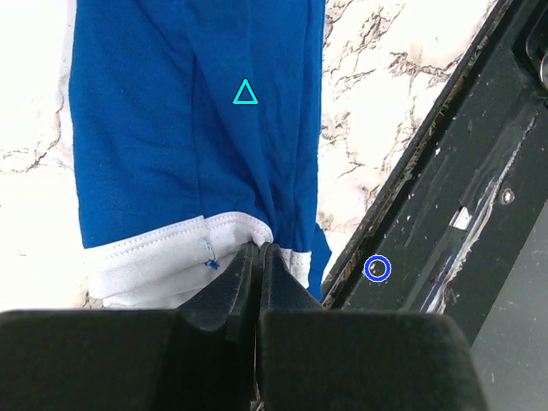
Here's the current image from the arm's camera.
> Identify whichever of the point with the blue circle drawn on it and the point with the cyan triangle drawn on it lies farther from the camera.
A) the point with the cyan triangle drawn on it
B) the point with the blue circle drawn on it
B
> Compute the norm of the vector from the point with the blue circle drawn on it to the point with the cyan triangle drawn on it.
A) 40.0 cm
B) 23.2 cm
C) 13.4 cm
C
